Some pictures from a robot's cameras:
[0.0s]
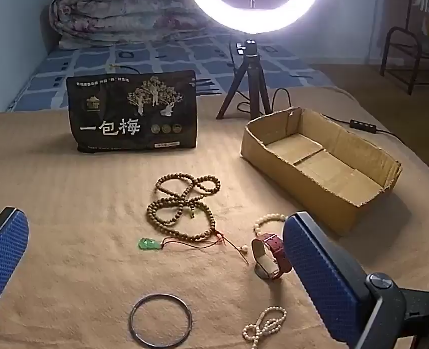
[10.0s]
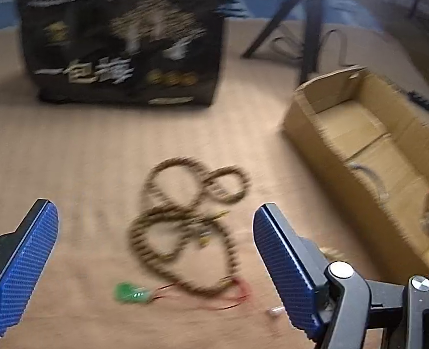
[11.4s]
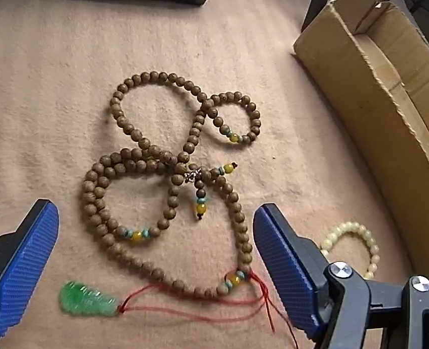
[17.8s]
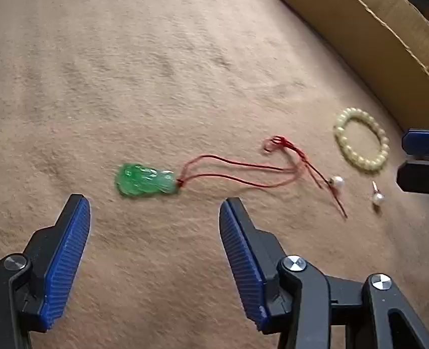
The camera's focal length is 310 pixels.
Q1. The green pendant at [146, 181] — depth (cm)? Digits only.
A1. 15.6

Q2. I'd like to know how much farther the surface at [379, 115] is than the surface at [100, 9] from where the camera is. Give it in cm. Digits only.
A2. 7.0

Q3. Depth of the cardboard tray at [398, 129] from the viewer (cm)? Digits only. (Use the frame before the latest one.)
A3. 19.8

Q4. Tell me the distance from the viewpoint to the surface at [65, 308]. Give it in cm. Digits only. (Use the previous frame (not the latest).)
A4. 13.7

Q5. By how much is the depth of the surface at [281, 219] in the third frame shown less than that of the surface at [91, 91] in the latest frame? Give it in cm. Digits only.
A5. 5.3

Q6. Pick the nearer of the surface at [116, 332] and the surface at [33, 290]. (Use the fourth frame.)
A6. surface at [33, 290]

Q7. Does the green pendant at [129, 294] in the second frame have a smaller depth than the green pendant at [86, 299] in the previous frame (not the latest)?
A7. No.

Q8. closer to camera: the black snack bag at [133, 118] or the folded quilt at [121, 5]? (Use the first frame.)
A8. black snack bag

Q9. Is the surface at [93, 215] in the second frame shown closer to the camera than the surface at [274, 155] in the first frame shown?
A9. Yes.

